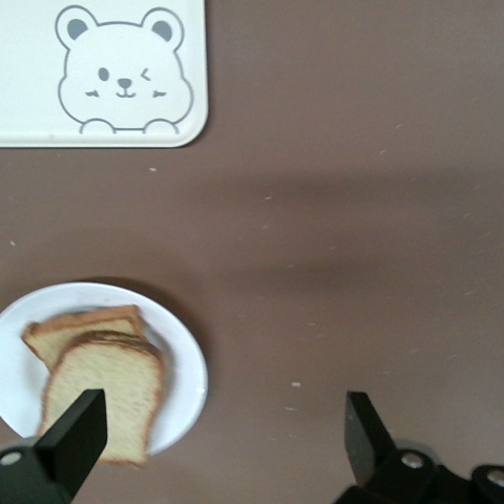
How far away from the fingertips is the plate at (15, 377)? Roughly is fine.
36 centimeters.

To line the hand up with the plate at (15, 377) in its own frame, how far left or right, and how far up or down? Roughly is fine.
Left 24 centimeters and down 10 centimeters.

